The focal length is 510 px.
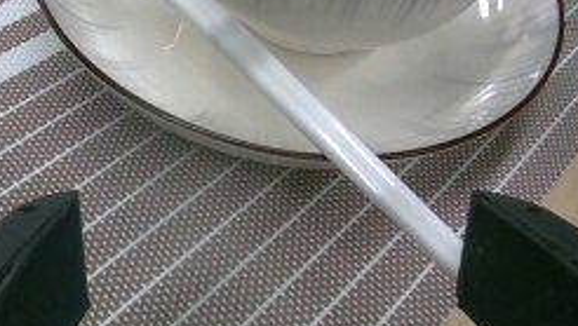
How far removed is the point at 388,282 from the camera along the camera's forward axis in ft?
0.498

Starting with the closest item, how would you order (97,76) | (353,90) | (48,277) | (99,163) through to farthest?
(48,277) → (97,76) → (99,163) → (353,90)

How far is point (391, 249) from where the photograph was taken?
0.158 m

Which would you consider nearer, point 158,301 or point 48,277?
point 48,277

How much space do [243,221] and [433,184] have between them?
6.6 centimetres

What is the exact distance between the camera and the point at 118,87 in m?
0.131

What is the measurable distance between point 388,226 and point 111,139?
0.092 meters

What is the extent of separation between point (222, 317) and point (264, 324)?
0.012m

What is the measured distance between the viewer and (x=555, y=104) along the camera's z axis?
20.7cm

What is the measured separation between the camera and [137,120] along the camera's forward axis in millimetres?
165

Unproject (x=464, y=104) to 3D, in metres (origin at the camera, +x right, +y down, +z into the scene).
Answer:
(0.055, -0.019, 0.173)

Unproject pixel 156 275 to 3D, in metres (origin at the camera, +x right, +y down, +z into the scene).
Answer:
(-0.037, 0.032, 0.138)

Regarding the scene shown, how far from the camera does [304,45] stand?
163 mm

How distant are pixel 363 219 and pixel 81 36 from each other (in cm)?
10.4

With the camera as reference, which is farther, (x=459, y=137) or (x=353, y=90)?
(x=353, y=90)

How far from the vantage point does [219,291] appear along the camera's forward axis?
0.457 ft

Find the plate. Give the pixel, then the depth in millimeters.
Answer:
[111,57], 158 millimeters

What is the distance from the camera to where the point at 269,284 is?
14.3cm
